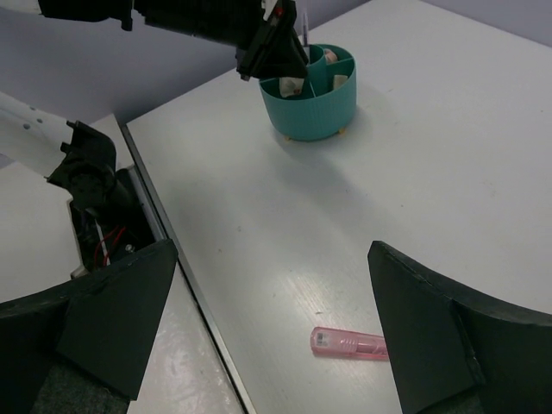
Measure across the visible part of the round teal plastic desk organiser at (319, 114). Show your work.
Actual size ≈ 13.7 cm
Opposite edges: (266, 106), (356, 80)
Apparent size = sqrt((356 - 266)^2 + (106 - 80)^2) = 94 px
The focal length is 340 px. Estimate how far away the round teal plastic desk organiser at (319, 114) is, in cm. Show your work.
Distance = focal length * actual size / apparent size = 340 * 13.7 / 94 = 49.6 cm
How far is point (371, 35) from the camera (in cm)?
71.1
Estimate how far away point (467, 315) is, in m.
0.070
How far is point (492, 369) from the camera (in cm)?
6.0
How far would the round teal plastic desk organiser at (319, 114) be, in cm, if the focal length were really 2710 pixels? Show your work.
Distance = focal length * actual size / apparent size = 2710 * 13.7 / 94 = 395.0 cm
